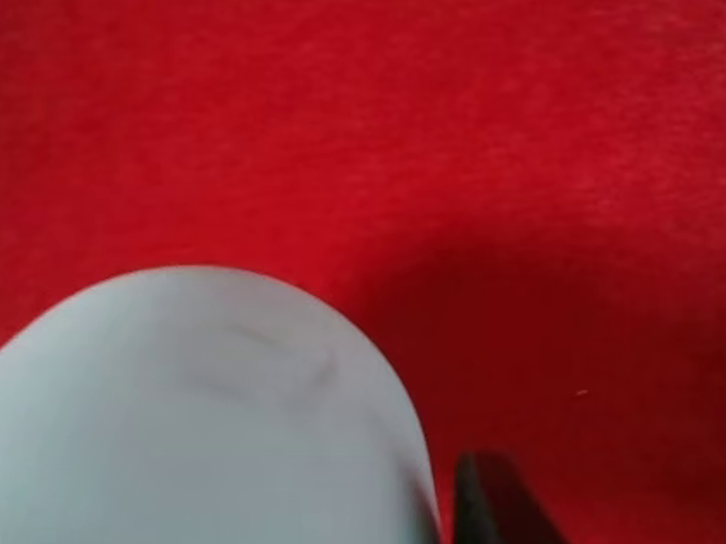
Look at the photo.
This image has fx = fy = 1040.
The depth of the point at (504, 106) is 22.4 cm.
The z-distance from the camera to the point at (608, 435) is 24.2 cm.
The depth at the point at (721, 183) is 22.9 cm.
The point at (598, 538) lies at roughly 24.9 cm from the camera.
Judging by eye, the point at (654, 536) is 24.9 cm from the camera.
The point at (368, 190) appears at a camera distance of 22.7 cm.
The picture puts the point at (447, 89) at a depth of 22.3 cm.
